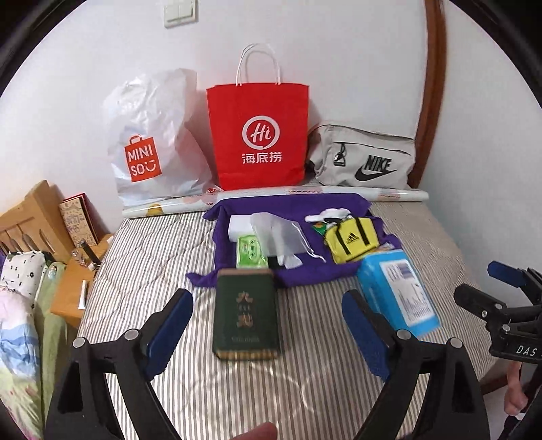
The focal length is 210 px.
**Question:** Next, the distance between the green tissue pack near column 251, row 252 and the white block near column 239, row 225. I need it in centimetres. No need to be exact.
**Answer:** Roughly 7 centimetres.

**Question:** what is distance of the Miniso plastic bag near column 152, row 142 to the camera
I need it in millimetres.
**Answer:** Approximately 357 millimetres.

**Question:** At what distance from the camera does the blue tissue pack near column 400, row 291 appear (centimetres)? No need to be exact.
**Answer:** 26 centimetres from the camera.

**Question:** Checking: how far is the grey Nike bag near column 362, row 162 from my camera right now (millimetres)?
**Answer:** Maybe 479 millimetres.

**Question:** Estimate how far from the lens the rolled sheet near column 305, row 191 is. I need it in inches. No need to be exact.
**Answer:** 19 inches from the camera.

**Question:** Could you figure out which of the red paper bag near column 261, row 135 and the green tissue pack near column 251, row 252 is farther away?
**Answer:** The red paper bag lies farther out.

